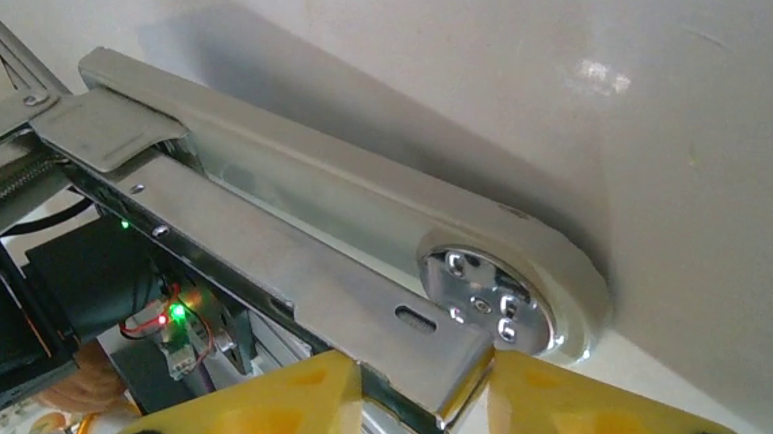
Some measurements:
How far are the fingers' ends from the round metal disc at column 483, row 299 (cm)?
2.0cm.
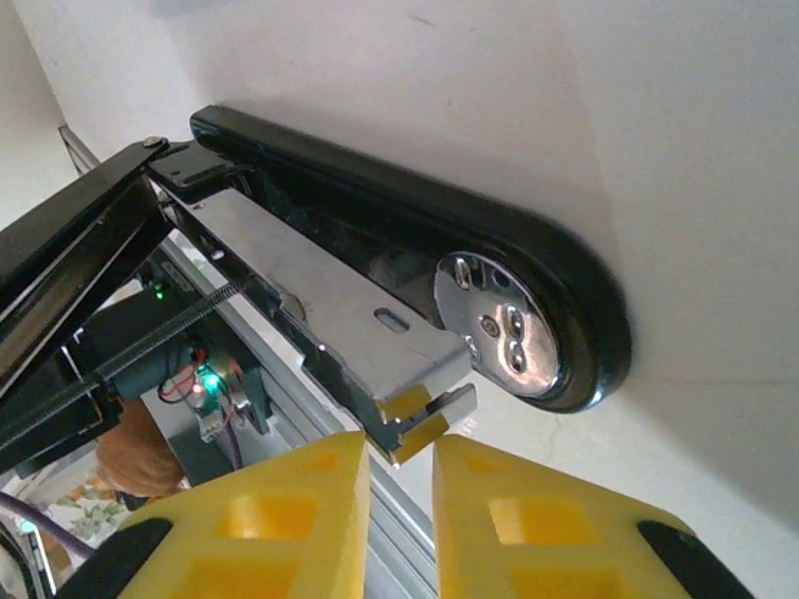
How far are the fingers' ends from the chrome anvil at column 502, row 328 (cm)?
2.7cm.
